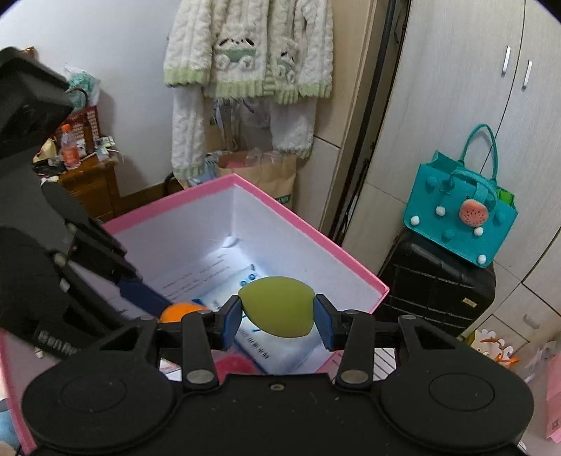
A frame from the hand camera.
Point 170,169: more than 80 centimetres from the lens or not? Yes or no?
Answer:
Yes
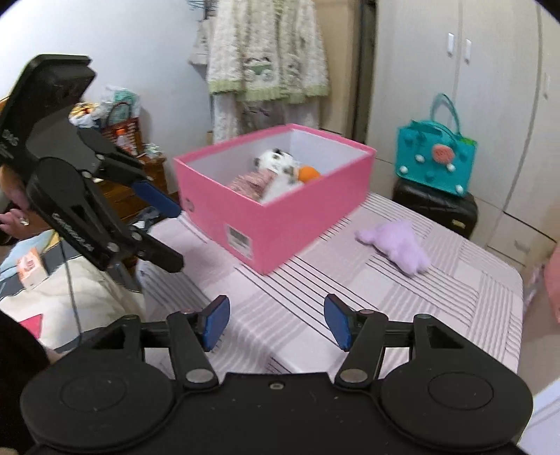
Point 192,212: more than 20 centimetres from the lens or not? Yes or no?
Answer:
Yes
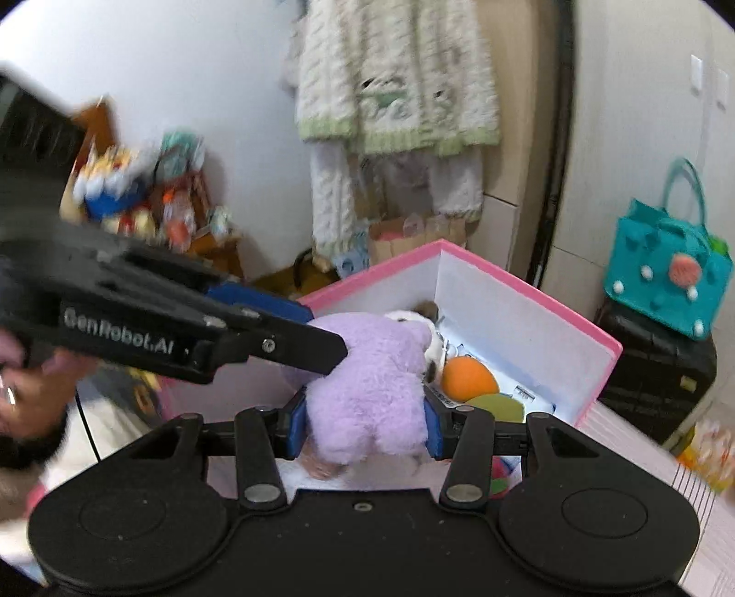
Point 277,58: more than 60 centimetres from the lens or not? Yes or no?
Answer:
Yes
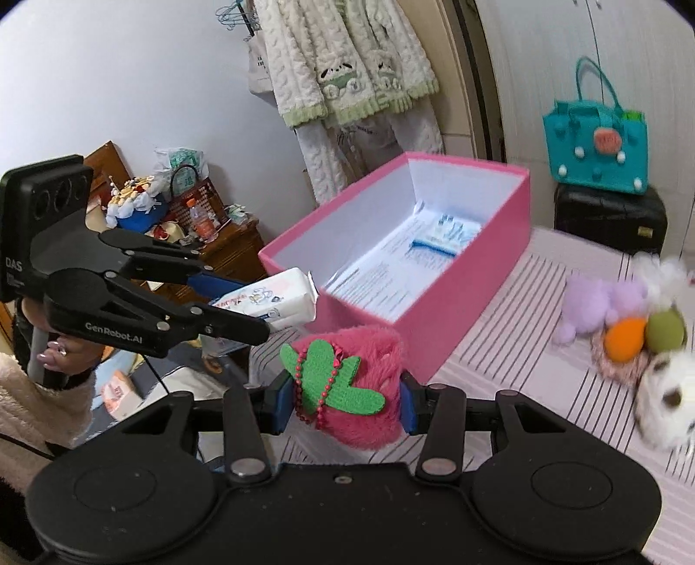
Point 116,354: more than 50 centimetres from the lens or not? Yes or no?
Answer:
Yes
